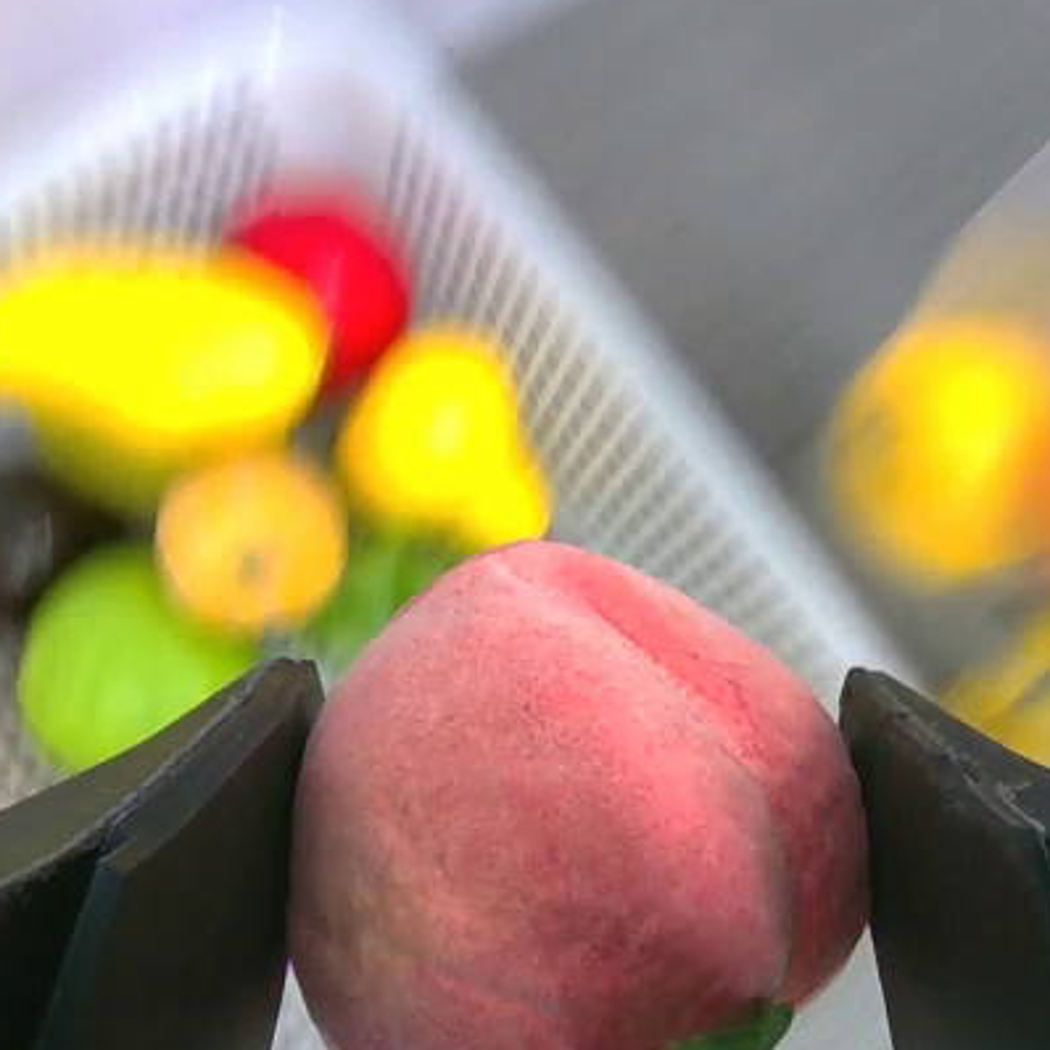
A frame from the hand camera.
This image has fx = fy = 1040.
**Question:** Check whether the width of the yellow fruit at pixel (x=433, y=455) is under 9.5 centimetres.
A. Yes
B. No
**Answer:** A.

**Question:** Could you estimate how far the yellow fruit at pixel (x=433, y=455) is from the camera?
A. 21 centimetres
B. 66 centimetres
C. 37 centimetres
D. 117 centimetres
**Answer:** C.

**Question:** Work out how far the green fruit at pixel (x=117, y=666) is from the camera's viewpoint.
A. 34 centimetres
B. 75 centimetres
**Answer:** A.

